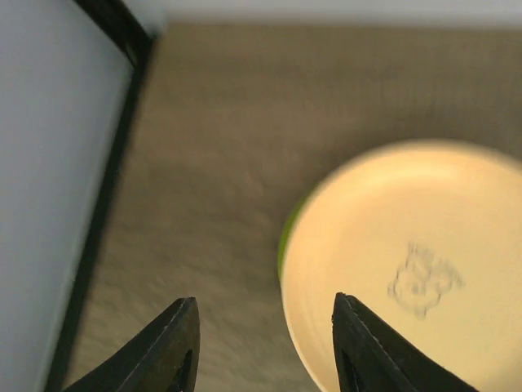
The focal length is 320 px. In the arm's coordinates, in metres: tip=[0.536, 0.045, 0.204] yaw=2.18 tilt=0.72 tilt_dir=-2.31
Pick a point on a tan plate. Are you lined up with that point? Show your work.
Tan plate: at (410, 230)
Spot straight below the gripper: (304, 297)
Offset right in the image: about 0.081 m
Offset up in the image: about 0.046 m
Image right, in the arm's axes = (cos(yaw), sin(yaw)) = (cos(2.18), sin(2.18)) = (-0.572, 0.820)
Image up, in the arm's axes = (-sin(yaw), cos(yaw)) = (-0.820, -0.572)
Move = offset right * image right + offset up * image up = 0.081 * (-0.572, 0.820) + 0.046 * (-0.820, -0.572) = (-0.084, 0.040) m
New position = tip + move = (0.536, 0.045) + (-0.084, 0.040) = (0.452, 0.085) m
Distance to move = sqrt((-0.084)^2 + 0.040^2) = 0.093 m
Lined up (within 0.02 m)? 0.093 >= 0.02, so no
